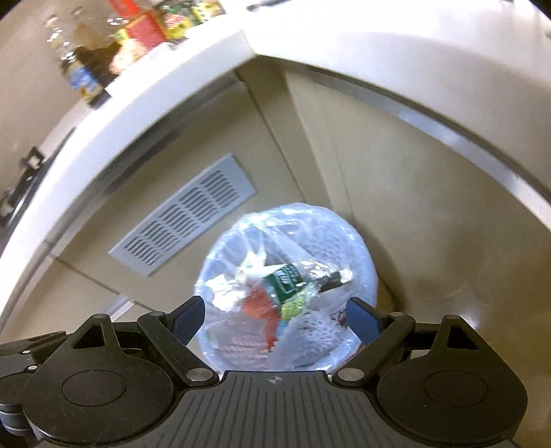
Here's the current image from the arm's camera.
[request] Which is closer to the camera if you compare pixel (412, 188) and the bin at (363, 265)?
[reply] Pixel (412, 188)
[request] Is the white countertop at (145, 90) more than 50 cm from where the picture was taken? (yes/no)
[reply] No
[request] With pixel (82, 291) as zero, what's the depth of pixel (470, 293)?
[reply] -16.2 cm
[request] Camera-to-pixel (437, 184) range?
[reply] 15.1 cm
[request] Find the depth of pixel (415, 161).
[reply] 16.1 cm
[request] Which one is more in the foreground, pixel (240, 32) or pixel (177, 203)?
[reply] Pixel (240, 32)
